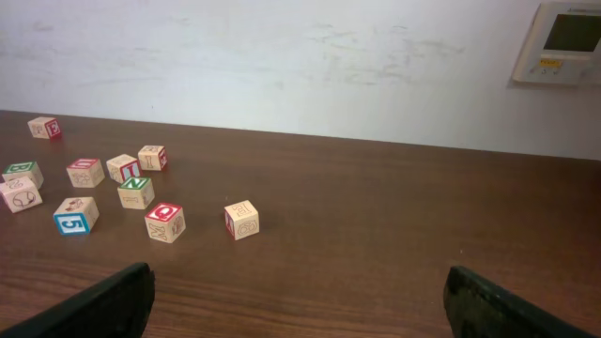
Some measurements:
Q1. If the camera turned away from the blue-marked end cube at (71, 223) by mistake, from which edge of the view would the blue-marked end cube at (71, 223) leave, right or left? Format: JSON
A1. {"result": "left"}

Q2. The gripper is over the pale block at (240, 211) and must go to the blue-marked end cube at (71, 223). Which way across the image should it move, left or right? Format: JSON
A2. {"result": "left"}

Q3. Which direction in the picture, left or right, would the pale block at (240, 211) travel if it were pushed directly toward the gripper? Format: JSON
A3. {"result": "right"}

